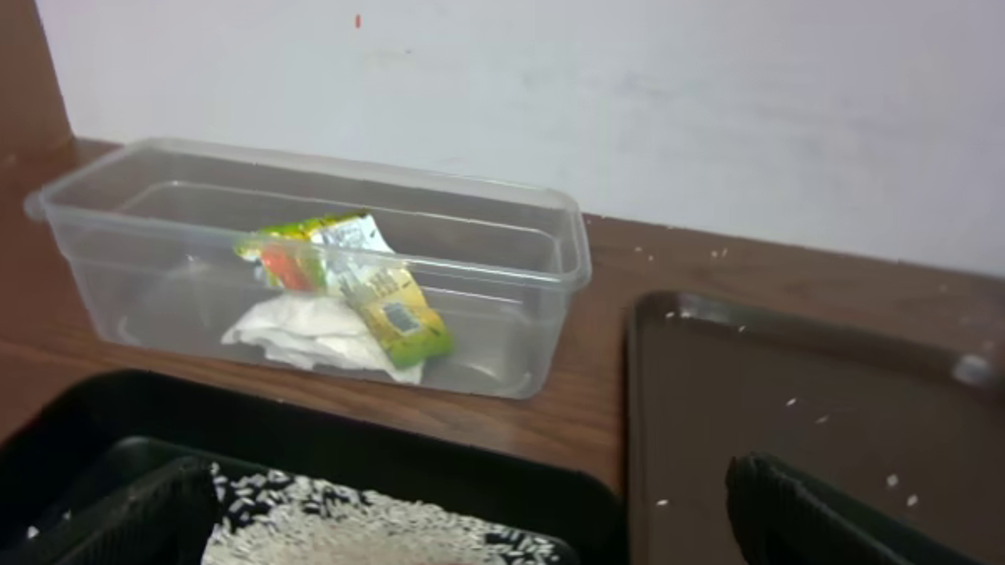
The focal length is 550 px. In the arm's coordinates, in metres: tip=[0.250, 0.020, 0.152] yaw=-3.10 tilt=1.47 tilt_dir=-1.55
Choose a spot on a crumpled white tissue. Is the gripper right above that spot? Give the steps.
Crumpled white tissue: at (311, 330)
Where the gripper would land: below the image
Error right in the image ~ -0.082 m
Error up in the image ~ 0.205 m
Image right, in the arm's axes = (cos(yaw), sin(yaw)) = (cos(-3.10), sin(-3.10)) = (-0.999, -0.042)
Image up, in the arm's axes = (-sin(yaw), cos(yaw)) = (0.042, -0.999)
Move = error right * image right + error up * image up = -0.082 * (-0.999, -0.042) + 0.205 * (0.042, -0.999) = (0.091, -0.201) m
Target = tip + move = (0.250, 0.020) + (0.091, -0.201) = (0.341, -0.181) m
Distance to move = sqrt(0.091**2 + (-0.201)**2) = 0.221 m
Lined up (within 0.02 m)? 0.221 >= 0.02, so no
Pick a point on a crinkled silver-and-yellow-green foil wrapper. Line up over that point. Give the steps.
Crinkled silver-and-yellow-green foil wrapper: at (353, 281)
Where the gripper would land: below the image
Error right in the image ~ -0.055 m
Error up in the image ~ 0.195 m
Image right, in the arm's axes = (cos(yaw), sin(yaw)) = (cos(-3.10), sin(-3.10)) = (-0.999, -0.042)
Image up, in the arm's axes = (-sin(yaw), cos(yaw)) = (0.042, -0.999)
Move = error right * image right + error up * image up = -0.055 * (-0.999, -0.042) + 0.195 * (0.042, -0.999) = (0.063, -0.192) m
Target = tip + move = (0.250, 0.020) + (0.063, -0.192) = (0.313, -0.172) m
Distance to move = sqrt(0.063**2 + (-0.192)**2) = 0.202 m
Lined up to begin with (within 0.02 m)? 0.202 >= 0.02, so no
